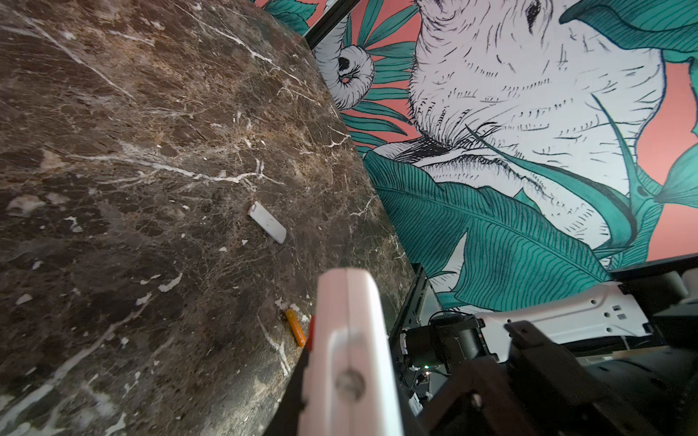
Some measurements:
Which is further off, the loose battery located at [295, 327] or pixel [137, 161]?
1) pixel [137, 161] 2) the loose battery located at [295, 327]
2

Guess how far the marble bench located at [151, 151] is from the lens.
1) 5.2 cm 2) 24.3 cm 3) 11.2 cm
2

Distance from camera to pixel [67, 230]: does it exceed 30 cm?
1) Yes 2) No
2

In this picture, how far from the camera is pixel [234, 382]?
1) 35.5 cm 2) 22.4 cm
2

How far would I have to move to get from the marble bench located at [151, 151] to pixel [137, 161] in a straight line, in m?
0.018 m

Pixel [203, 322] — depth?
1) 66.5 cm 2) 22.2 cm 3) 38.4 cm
2

